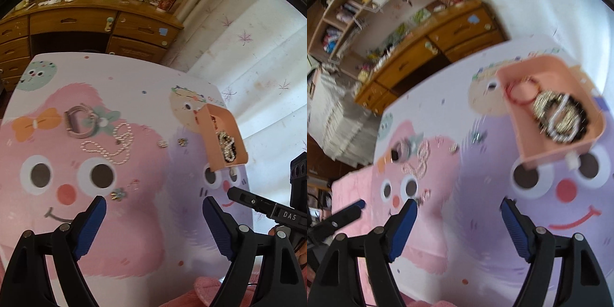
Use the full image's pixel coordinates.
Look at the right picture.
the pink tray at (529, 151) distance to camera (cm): 18.1
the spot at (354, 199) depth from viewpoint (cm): 79.8
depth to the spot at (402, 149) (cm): 37.5
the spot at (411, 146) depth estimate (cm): 35.6
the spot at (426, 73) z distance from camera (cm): 87.4
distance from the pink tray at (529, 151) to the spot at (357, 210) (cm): 23.5
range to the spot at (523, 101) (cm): 22.4
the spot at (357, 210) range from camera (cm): 13.0
